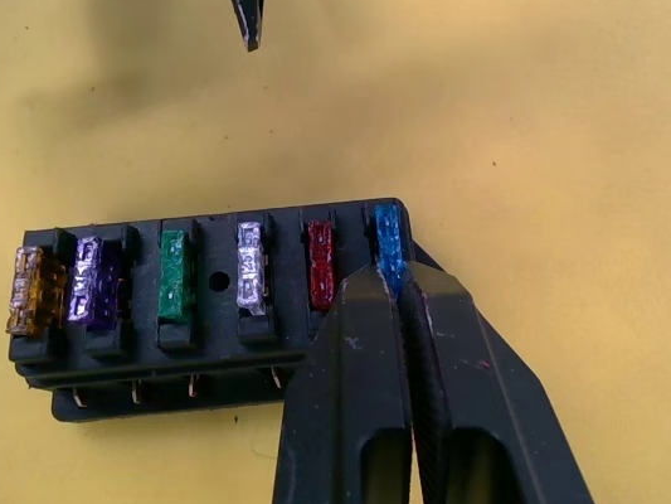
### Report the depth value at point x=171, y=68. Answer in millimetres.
Roughly 168 millimetres from the viewpoint.

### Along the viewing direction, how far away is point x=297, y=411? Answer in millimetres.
63 millimetres.

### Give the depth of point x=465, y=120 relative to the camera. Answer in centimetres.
I'd say 15.8 centimetres.

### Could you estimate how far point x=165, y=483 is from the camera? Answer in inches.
Around 5.0 inches.

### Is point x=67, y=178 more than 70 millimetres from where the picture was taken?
yep

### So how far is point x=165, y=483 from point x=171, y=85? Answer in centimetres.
That's roughly 12.0 centimetres.

